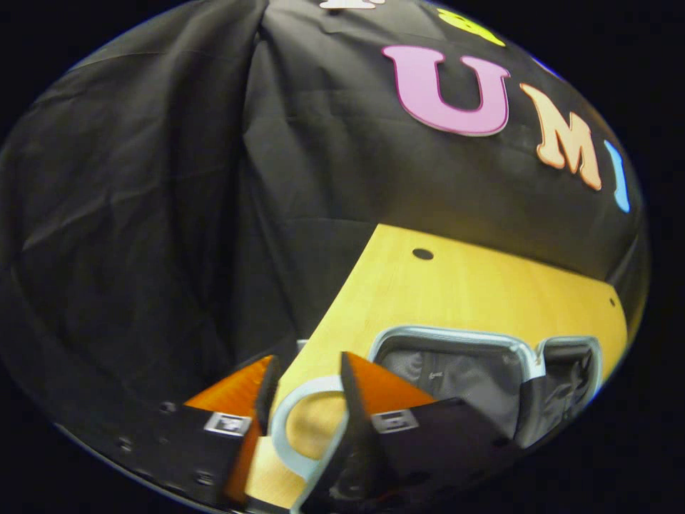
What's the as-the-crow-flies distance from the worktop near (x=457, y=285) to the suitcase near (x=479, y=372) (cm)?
24.6 centimetres
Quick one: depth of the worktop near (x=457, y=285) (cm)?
42.6 centimetres
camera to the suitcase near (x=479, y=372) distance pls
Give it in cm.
20.6 centimetres
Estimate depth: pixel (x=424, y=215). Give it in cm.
60.2 centimetres
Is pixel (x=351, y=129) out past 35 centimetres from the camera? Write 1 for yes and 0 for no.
1
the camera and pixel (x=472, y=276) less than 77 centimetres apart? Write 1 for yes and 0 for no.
1
